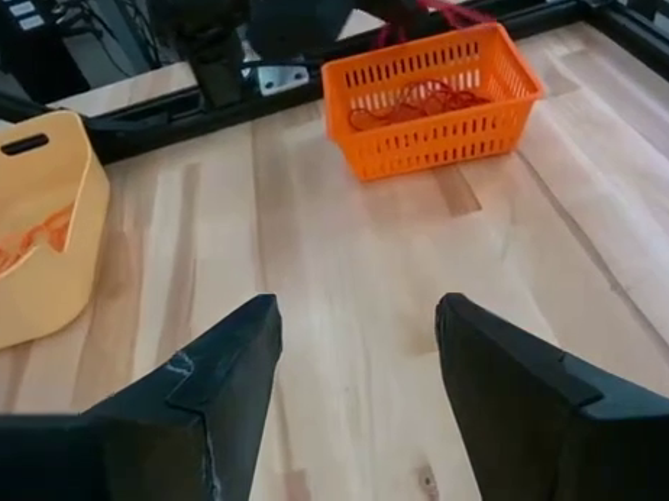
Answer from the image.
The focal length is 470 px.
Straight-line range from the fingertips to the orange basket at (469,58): 36 cm.
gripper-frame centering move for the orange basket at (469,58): Right: 12 cm; up: 6 cm.
